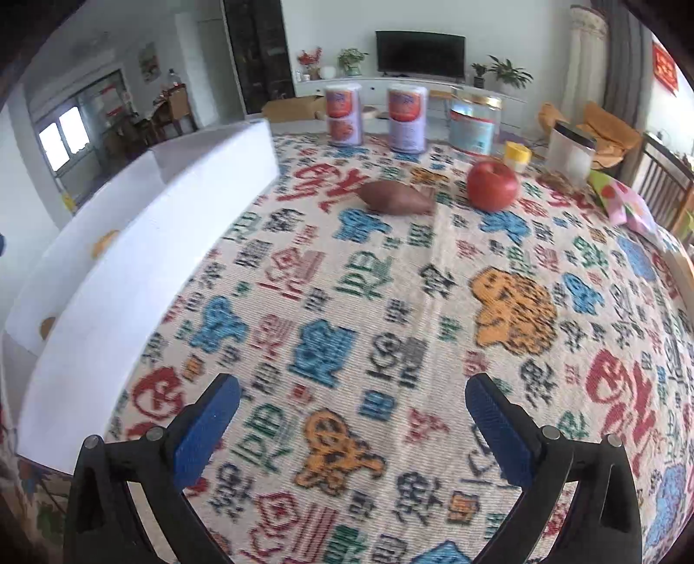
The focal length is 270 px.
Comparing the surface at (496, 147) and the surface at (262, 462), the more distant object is the surface at (496, 147).
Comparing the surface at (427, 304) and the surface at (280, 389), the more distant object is the surface at (427, 304).
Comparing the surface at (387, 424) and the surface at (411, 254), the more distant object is the surface at (411, 254).
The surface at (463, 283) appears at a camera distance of 21 cm.
